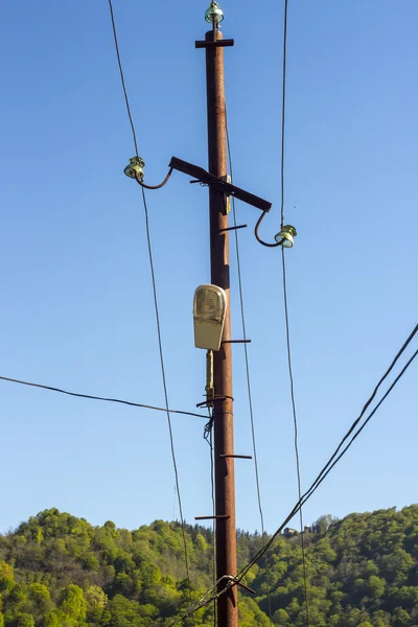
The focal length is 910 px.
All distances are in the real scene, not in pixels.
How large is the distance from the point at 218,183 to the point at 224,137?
0.53 metres

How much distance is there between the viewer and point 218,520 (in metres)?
7.53

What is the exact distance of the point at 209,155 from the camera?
854 cm

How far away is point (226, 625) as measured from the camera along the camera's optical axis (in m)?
7.35

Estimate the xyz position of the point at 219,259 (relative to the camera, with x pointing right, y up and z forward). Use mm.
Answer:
(98, 481, 8148)

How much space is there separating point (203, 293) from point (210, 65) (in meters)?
2.56

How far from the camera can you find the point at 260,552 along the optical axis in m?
8.22

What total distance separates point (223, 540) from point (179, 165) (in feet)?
11.2

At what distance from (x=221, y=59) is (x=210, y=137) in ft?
2.84

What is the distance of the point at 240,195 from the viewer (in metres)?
8.36

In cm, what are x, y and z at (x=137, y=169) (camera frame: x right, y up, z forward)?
(-70, 141, 895)

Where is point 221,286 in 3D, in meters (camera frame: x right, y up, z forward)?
(0.11, 0.24, 8.06)

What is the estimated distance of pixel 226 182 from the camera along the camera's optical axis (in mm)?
8336

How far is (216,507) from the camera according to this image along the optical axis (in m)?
7.57

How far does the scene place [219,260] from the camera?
814 cm

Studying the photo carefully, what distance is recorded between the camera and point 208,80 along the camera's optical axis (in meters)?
8.84

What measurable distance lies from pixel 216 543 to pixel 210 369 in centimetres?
146

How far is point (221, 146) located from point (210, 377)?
223cm

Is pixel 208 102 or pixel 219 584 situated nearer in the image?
pixel 219 584
